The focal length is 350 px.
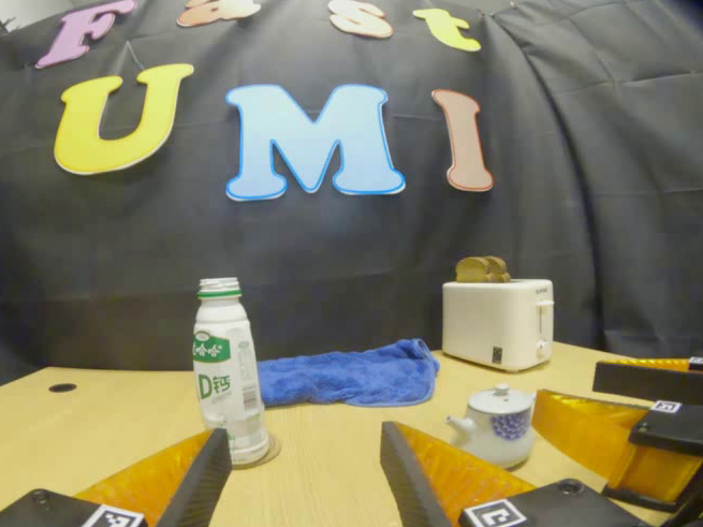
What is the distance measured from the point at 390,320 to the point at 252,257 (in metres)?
0.321

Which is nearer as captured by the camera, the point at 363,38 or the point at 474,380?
the point at 474,380

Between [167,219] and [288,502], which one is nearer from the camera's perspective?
[288,502]

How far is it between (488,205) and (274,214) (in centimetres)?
54.8

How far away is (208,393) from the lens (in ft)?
0.865

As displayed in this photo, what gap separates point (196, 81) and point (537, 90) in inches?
41.68

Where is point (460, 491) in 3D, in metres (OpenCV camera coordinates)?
(0.037, 0.077, 0.079)

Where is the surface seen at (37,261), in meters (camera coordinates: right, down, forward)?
(-0.653, -0.018, 0.497)

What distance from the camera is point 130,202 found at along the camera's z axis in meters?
0.579

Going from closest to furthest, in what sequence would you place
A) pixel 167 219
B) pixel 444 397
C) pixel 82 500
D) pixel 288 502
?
1. pixel 82 500
2. pixel 288 502
3. pixel 444 397
4. pixel 167 219

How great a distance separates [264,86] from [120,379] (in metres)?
0.793

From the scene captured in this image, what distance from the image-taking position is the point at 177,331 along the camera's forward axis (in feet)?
1.955

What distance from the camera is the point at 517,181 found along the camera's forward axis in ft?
2.875

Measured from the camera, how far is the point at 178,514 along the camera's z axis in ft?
0.199

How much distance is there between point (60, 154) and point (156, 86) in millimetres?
289

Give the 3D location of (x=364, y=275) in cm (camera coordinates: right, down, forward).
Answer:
(2.7, 2.7, 70.8)

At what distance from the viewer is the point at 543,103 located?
918mm

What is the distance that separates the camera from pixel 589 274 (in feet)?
2.982

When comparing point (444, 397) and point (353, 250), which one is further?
point (353, 250)

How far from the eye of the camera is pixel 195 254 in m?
0.612

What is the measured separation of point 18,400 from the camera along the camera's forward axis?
0.324 meters

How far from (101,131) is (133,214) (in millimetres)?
260

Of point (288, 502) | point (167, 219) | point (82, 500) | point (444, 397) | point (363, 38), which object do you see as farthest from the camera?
point (363, 38)
